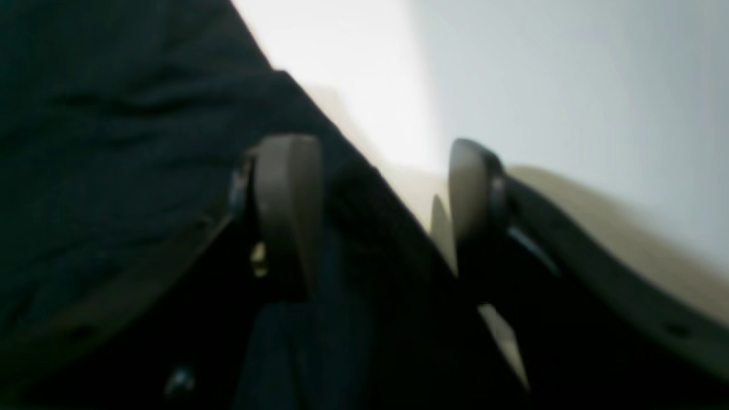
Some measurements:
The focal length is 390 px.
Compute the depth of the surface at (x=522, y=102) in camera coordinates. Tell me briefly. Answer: Depth: 13.7cm.
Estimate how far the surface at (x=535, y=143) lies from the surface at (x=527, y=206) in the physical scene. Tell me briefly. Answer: 6.0cm or so.
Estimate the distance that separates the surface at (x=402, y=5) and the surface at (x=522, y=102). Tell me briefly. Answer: Roughly 6.2cm.
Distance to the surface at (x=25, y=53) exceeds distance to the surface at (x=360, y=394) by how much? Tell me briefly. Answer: Roughly 5.1cm farther from the camera.
